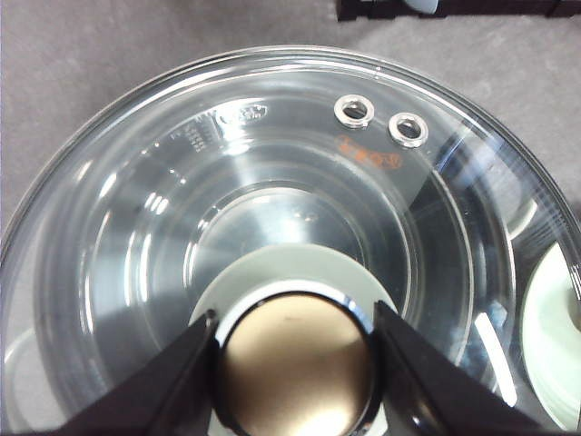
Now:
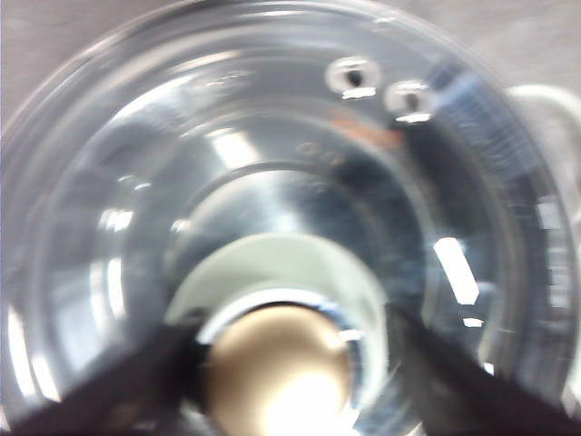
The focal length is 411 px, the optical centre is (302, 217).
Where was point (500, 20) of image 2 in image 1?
[471, 79]
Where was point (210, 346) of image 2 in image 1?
moved
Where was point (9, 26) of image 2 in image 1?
[69, 60]
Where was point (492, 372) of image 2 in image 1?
on the gripper
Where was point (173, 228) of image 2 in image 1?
[196, 228]
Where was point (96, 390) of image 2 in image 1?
on the gripper
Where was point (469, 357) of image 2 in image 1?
on the gripper
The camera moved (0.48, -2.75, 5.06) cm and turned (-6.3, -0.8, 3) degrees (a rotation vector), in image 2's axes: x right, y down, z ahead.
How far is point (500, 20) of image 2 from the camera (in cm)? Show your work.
Same point in image 1: (471, 79)
Lens distortion: small
Without the rotation = (471, 79) rotated by (6.3, 0.8, -3) degrees = (477, 16)
Disparity in x = 477 - 500 = -23 px
Pixels from centre = 477 - 302 = 175 px
Depth = (focal length * move right - pixels from centre * move ahead) / disparity = (411 * 0.48 - 175 * 5.06) / (-23) = (197.28 - 885.5) / (-23) = -688.22 / (-23) = 29.9 cm
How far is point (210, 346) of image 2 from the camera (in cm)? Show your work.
Same point in image 1: it moved, so can't triangulate
Estimated depth: about 10.3 cm
